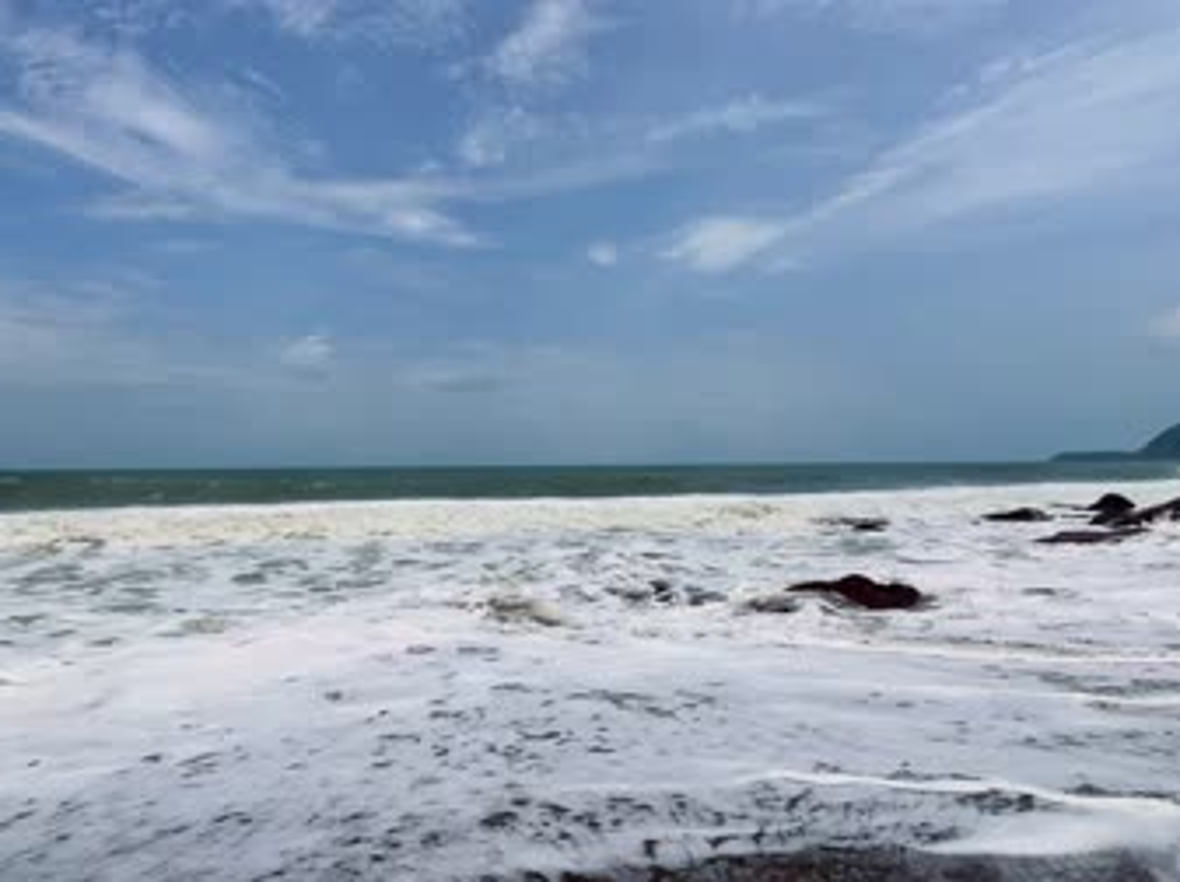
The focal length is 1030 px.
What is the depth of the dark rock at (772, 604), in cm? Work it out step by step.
Edges: (744, 604), (799, 604)
Physical size: about 33.6 cm
Apparent size = 799 - 744 = 55 px
Distance from the camera = focal length * physical size / apparent size = 1030 * 33.6 / 55 = 629.2 cm
